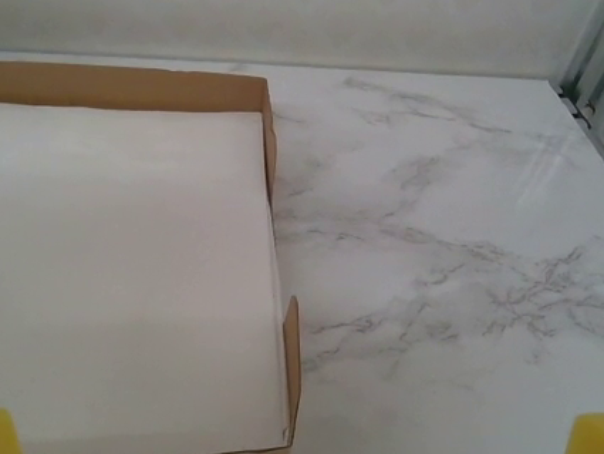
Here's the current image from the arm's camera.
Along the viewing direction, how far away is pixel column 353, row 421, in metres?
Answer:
0.237 metres
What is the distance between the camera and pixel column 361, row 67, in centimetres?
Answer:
47.1 centimetres
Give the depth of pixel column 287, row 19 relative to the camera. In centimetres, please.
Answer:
43.3 centimetres
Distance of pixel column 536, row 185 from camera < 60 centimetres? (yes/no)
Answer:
Yes
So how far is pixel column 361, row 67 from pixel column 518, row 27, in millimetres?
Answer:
129 millimetres
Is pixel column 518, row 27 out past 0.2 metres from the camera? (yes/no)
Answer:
Yes
